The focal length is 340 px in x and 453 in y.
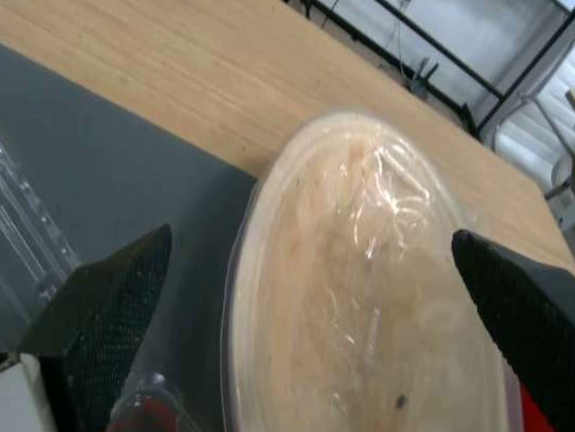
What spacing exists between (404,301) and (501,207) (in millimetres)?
326

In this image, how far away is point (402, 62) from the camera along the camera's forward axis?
2556 millimetres

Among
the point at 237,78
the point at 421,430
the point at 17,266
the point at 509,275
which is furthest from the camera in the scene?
the point at 237,78

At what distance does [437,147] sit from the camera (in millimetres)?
442

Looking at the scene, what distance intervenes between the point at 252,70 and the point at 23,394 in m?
0.286

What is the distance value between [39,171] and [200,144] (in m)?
0.099

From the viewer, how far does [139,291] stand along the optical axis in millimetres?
95

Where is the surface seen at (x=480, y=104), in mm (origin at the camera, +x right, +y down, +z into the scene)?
(1493, -651, 2681)

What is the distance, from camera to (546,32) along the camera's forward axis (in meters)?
2.372

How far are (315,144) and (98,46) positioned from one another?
166 mm

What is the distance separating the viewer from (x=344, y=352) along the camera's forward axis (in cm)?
19.0

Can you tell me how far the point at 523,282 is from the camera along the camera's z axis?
0.089 meters

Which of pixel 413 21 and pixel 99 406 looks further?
pixel 413 21

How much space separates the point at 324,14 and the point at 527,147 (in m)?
1.418

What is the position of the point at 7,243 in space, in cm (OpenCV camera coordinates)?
(-12.1, 0.9, 14.3)

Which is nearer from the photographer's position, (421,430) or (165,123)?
(421,430)

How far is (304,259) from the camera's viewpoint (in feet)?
0.620

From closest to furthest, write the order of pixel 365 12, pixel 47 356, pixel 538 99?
1. pixel 47 356
2. pixel 538 99
3. pixel 365 12

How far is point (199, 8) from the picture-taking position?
0.321m

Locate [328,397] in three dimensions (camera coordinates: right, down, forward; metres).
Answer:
(0.020, 0.068, 0.171)

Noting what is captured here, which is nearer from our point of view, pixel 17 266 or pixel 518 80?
pixel 17 266

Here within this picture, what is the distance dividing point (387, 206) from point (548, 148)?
1782 mm

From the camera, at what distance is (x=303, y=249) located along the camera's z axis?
188mm
